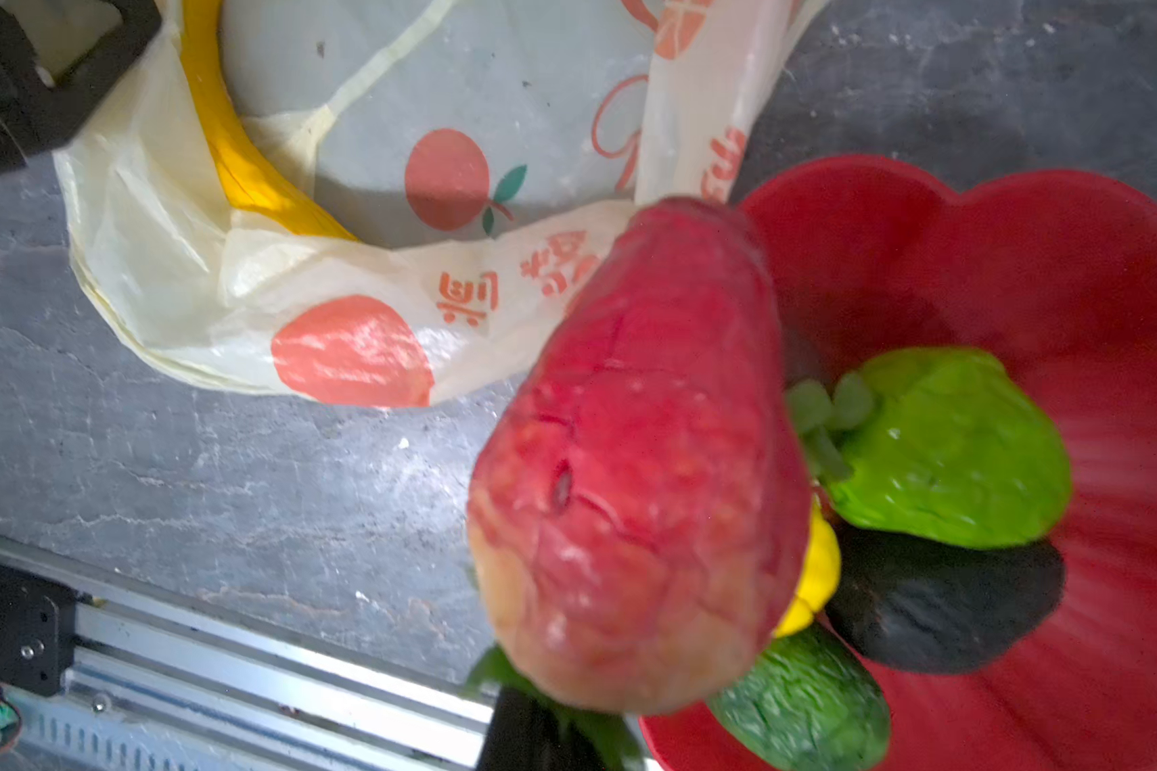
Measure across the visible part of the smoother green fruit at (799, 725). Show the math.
Physical span ≈ 5.1 cm
Edges: (763, 759), (864, 667)
Apparent span = √((864 - 763)² + (759 - 667)²) = 137 px
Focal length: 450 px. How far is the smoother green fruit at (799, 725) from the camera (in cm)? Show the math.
Depth = focal length × physical span / apparent span = 450 × 5.1 / 137 = 16.8 cm
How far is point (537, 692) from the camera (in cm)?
7.1
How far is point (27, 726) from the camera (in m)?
0.31
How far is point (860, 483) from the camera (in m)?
0.16
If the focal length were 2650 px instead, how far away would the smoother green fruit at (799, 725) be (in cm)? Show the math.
Depth = focal length × physical span / apparent span = 2650 × 5.1 / 137 = 98.6 cm
